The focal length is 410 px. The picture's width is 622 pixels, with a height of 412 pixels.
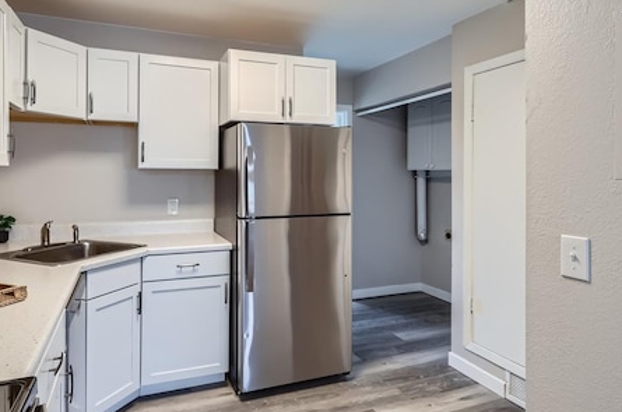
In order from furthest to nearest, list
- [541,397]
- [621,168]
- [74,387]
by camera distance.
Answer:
[74,387]
[541,397]
[621,168]

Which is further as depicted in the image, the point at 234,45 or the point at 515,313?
the point at 234,45

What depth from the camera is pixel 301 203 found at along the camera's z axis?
8.41 ft

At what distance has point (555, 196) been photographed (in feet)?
3.94

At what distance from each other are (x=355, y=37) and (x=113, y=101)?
1.82 metres

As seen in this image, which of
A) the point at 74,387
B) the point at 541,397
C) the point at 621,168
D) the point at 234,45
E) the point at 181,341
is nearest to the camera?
the point at 621,168

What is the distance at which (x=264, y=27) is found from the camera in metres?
2.84

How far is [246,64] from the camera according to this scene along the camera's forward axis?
2.59 metres

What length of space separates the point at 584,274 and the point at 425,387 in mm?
1881

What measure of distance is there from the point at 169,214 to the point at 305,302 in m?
1.19

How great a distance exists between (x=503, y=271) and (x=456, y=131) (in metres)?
0.97

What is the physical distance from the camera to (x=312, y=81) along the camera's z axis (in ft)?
9.13

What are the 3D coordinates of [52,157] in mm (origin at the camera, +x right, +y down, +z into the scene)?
(-1744, -331, 2653)

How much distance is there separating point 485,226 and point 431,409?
1.15m

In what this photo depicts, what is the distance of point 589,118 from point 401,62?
8.94ft

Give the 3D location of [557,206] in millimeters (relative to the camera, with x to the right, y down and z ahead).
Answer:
(677, -4, 1199)

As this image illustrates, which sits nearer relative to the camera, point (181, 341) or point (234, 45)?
point (181, 341)

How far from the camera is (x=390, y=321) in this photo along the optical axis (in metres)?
3.96

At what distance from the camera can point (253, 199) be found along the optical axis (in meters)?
2.43

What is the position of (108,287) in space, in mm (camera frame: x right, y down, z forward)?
(-1055, 416, 2107)

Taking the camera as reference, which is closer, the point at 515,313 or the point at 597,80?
the point at 597,80

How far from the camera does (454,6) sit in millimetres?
2570

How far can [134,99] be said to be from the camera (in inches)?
100
